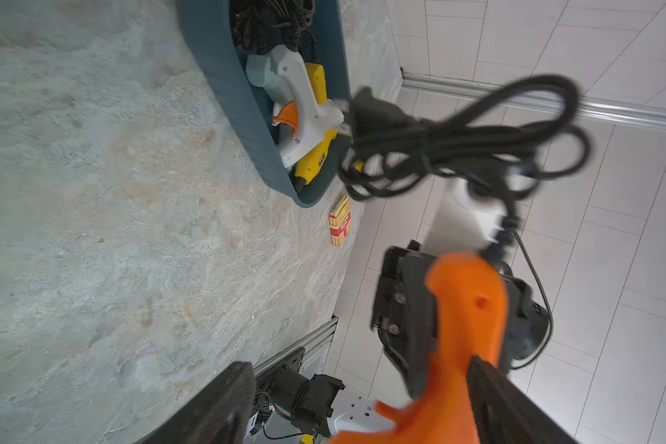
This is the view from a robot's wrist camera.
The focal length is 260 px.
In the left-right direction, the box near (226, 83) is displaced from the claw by 11 centimeters left.
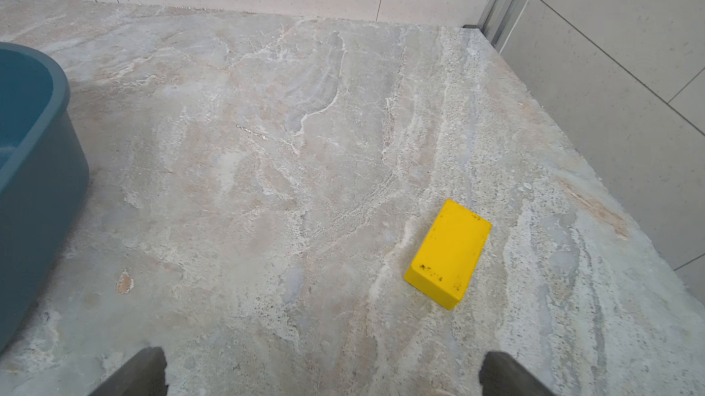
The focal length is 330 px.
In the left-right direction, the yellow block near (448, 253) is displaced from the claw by 7 centimeters right.
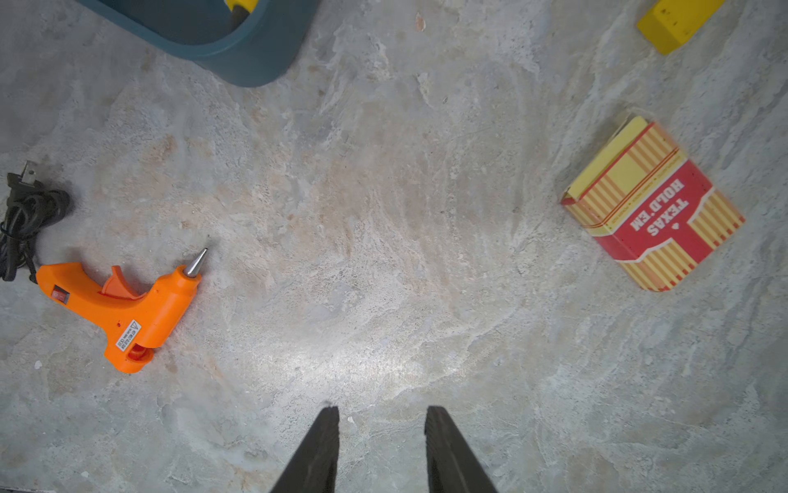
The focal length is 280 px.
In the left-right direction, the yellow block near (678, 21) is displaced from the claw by 19 centimeters right.
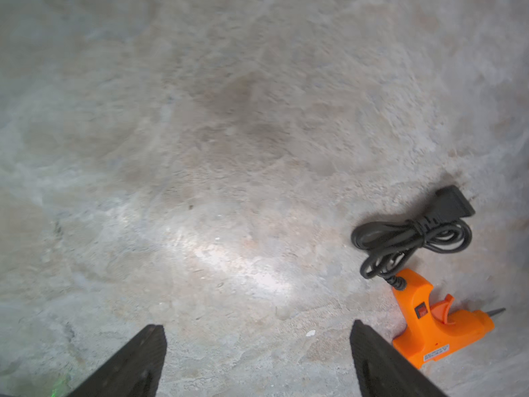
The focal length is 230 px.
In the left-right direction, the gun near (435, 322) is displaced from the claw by 17 centimeters right.
